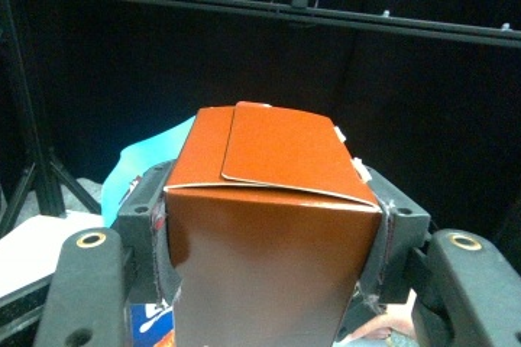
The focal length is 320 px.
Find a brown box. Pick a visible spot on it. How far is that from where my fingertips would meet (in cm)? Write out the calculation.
Where the fingertips would meet: pixel (255, 194), depth: about 11.4 cm
Brown box: pixel (274, 210), depth: about 7.8 cm
Ahead = object depth - fingertip depth = 7.8 - 11.4 = -3.6 cm
Right of the fingertips: about 0.2 cm
Down from the fingertips: about 0.2 cm
Total distance = sqrt(ahead^2 + right^2 + down^2) = sqrt((-3.6)^2 + 0.2^2 + 0.2^2) = 3.6 cm
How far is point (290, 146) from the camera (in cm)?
10.1
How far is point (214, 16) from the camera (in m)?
1.05
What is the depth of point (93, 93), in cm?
128.7
